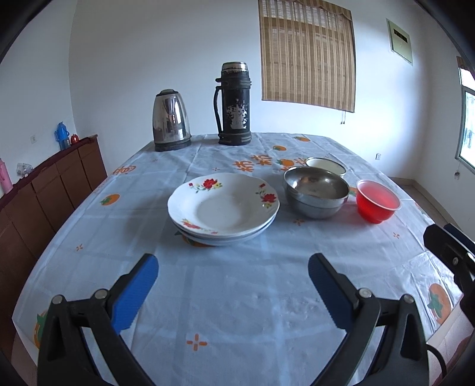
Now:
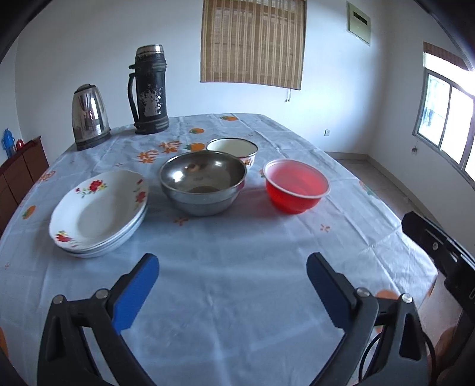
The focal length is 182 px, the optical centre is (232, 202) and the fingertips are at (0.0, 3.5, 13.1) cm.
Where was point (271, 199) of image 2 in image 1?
[361, 211]
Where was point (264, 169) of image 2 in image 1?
[356, 186]
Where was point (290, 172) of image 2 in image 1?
[373, 189]
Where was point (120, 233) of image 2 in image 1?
[263, 225]
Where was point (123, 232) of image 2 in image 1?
[264, 224]
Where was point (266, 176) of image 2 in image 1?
[359, 191]
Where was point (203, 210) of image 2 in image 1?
[320, 214]
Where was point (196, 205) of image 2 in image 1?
[320, 208]
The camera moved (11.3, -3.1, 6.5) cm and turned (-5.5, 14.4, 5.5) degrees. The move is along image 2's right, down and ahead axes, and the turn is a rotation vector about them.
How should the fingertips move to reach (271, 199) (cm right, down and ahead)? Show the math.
Match in image 1: (361, 211)
Lens distortion: too large to triangulate
Estimated depth: about 28.7 cm
Right of the camera: about 6.4 cm
Down from the camera: about -0.5 cm
Offset = (right, down, depth) - fingertips = (6.4, -0.5, 28.7) - (0.0, 3.5, 13.1) = (6.4, -4.0, 15.6) cm
Between the fingers? no
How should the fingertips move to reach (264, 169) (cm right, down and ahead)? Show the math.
Match in image 1: (356, 186)
Lens distortion: too large to triangulate
Estimated depth: about 28.0 cm
Right of the camera: about 5.1 cm
Down from the camera: about -5.2 cm
Offset = (right, down, depth) - fingertips = (5.1, -5.2, 28.0) - (0.0, 3.5, 13.1) = (5.1, -8.7, 14.9) cm
Between the fingers? no
